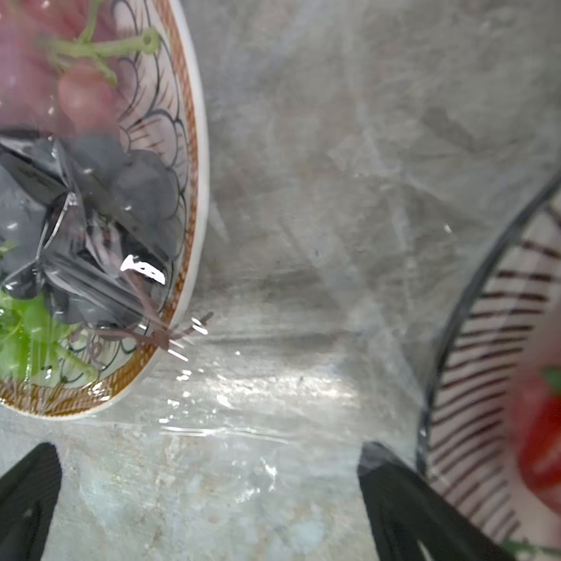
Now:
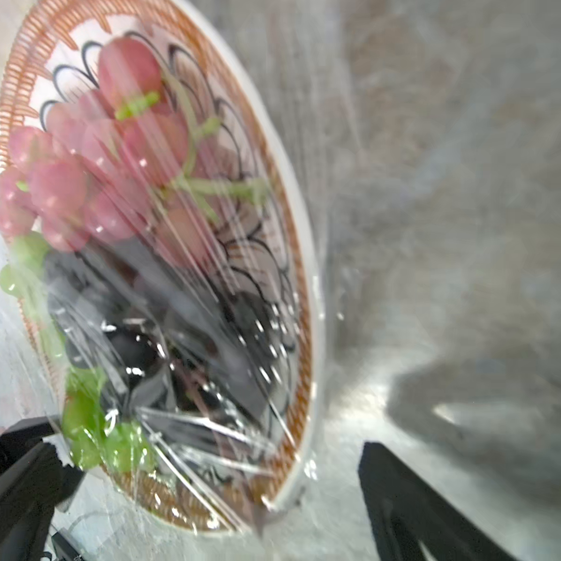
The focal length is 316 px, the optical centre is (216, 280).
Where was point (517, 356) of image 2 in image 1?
[349, 172]
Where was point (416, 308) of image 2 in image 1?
[286, 149]
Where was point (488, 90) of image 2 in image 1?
out of view
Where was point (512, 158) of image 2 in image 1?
[345, 18]
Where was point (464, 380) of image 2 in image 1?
[318, 202]
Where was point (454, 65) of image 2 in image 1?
out of view
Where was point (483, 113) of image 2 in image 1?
out of view
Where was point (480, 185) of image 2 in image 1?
[326, 40]
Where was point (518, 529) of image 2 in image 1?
[351, 316]
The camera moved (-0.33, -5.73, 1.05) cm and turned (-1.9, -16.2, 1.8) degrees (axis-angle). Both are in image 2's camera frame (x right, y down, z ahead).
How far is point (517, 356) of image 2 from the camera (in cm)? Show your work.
In image 1: (349, 172)
Lens distortion: small, but non-square pixels can throw off triangulation
Depth ≈ 7.9 cm
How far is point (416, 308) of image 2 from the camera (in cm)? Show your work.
In image 1: (286, 149)
Lens distortion: small, but non-square pixels can throw off triangulation
Depth ≈ 9.2 cm
